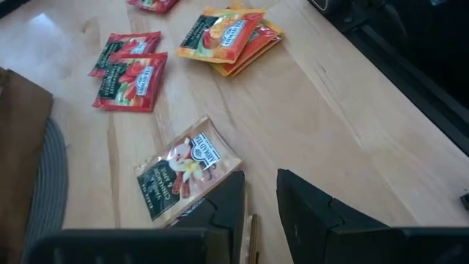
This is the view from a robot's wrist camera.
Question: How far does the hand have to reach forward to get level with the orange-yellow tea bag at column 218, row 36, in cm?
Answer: ~13.9 cm.

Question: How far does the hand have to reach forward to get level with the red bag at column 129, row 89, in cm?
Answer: ~14.5 cm.

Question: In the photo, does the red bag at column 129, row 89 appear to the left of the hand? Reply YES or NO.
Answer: YES.

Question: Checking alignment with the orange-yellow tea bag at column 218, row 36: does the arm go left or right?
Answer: Left.

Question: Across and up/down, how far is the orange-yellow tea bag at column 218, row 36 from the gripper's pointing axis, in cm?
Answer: Left 2.7 cm, then up 6.6 cm.

